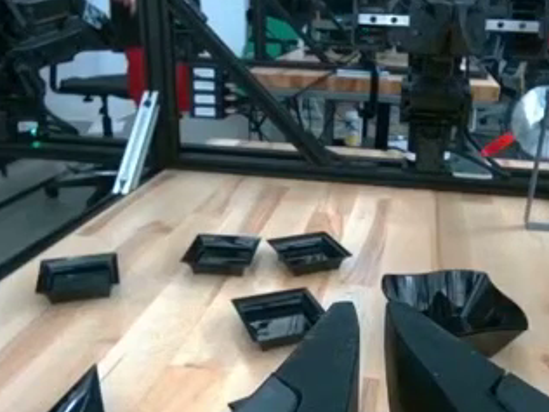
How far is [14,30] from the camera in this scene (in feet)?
2.650

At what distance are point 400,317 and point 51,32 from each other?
0.907m

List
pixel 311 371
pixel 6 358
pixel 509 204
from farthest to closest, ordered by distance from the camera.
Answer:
pixel 509 204
pixel 6 358
pixel 311 371

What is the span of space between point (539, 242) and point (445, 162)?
0.208m

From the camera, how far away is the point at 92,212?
654mm

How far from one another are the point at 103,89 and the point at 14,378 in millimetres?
2950

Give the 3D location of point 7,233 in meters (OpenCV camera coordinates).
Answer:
(-1.293, 0.141, 2.880)

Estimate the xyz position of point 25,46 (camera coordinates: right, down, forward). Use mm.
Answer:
(-340, -219, 823)

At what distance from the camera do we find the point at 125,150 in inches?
29.61

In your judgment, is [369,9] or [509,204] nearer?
[369,9]

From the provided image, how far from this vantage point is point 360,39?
0.570 m

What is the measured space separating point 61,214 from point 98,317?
9.307 ft

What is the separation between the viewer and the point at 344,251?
520 millimetres

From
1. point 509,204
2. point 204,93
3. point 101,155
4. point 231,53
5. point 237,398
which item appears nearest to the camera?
point 237,398

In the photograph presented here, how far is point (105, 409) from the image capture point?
346 mm

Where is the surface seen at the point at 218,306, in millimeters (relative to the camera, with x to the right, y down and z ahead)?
(-44, 81, 456)

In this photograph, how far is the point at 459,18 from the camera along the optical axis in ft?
1.668

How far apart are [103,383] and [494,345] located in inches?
10.29

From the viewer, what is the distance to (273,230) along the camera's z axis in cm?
60.3

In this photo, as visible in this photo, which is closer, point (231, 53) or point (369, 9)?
point (369, 9)

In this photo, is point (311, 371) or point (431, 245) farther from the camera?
point (431, 245)

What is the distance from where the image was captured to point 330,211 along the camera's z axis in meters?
0.656

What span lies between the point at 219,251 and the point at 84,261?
0.117 m
